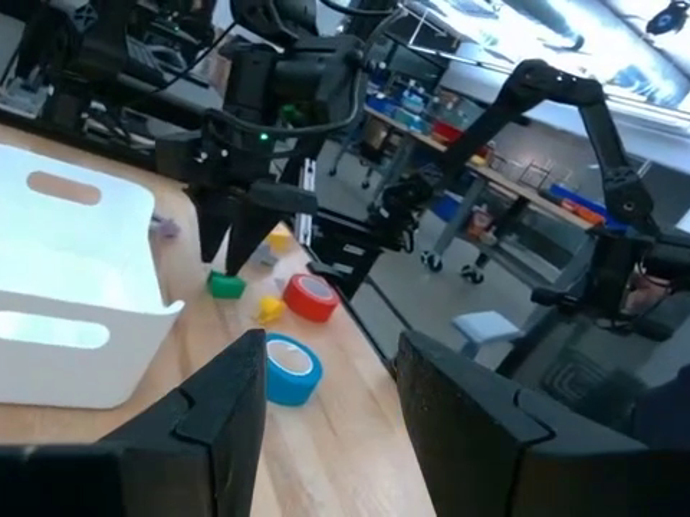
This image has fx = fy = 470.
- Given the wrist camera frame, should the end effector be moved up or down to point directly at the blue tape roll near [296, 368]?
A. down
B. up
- A
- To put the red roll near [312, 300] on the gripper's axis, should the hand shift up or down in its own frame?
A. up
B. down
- B
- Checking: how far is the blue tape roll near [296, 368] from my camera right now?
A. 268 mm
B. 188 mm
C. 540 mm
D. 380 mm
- D
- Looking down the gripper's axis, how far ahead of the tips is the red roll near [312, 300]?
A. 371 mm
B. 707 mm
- A
